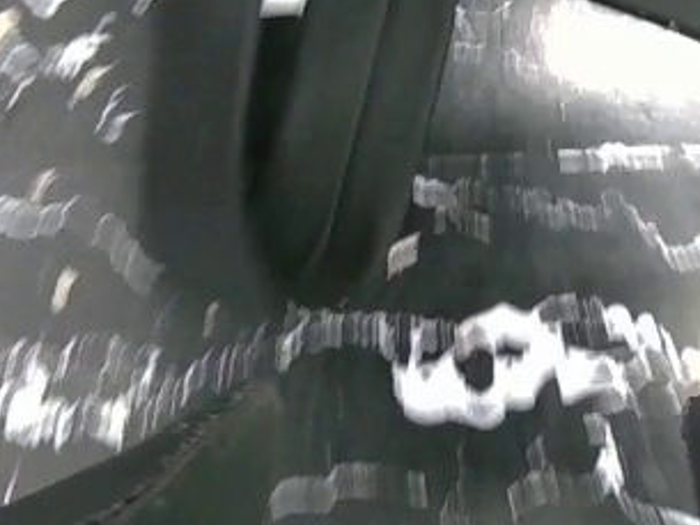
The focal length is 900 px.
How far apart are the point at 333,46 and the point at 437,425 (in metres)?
0.10

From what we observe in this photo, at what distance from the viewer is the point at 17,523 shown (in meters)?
0.09

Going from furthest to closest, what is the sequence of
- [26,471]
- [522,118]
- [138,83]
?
[26,471] > [138,83] > [522,118]

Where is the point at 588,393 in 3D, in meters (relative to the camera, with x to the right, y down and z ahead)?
(0.061, 0.034, 0.224)

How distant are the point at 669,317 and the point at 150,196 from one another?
0.14 m

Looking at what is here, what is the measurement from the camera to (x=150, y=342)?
9.74 inches

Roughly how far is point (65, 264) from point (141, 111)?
0.05 metres

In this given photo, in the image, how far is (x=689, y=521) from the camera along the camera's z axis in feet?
0.73

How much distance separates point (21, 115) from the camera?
0.806 feet

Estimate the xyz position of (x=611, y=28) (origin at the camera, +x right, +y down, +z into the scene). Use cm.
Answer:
(6.3, -5.6, 21.0)

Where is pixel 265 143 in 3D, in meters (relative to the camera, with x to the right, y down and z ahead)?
(-0.020, -0.030, 0.233)

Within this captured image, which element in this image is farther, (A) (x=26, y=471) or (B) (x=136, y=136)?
(A) (x=26, y=471)

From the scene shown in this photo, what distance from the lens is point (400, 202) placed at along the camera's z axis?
227mm

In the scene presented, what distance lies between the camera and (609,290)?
21.9cm

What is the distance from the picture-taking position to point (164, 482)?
0.10m

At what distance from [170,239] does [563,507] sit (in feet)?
0.41

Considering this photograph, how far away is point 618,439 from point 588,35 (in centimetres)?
10.2

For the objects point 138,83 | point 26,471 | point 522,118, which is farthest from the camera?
point 26,471

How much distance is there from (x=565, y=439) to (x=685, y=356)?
3.8 centimetres

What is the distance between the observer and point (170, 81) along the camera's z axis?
0.24m

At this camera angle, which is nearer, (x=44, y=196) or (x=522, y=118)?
(x=522, y=118)

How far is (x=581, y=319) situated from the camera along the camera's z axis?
22.1 cm

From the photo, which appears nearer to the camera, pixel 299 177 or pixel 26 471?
pixel 299 177
